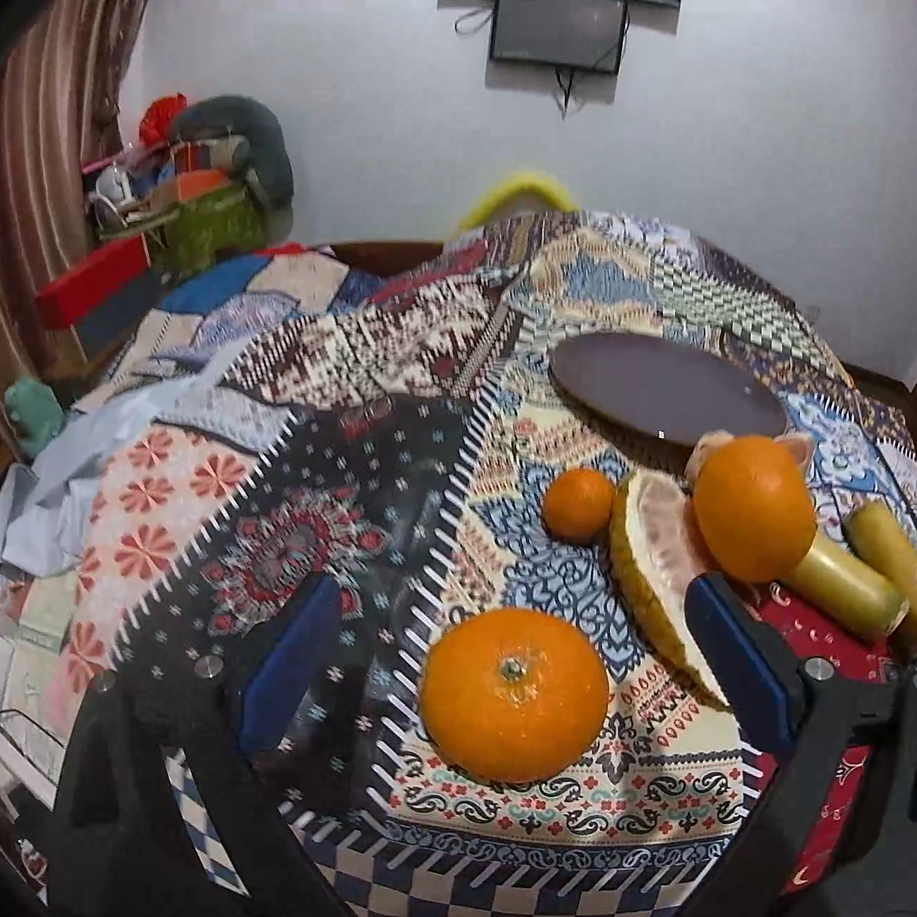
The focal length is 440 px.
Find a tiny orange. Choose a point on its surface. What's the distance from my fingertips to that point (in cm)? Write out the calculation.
Where the fingertips would meet: at (513, 568), depth ≈ 13.1 cm
Tiny orange: at (581, 498), depth ≈ 20.3 cm
Ahead = object depth - fingertip depth = 20.3 - 13.1 = 7.2 cm
Right of the fingertips ≈ 3.2 cm
Down from the fingertips ≈ -1.4 cm
Straight-line distance = √(ahead² + right² + down²) = √(7.2² + 3.2² + (-1.4)²) = 8.0 cm
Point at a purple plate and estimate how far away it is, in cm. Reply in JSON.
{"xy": [675, 393], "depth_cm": 33.0}
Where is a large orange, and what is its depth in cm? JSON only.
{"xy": [514, 685], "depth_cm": 11.5}
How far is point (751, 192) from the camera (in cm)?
118.0
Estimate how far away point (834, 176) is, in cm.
103.9
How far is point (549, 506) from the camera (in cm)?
21.0
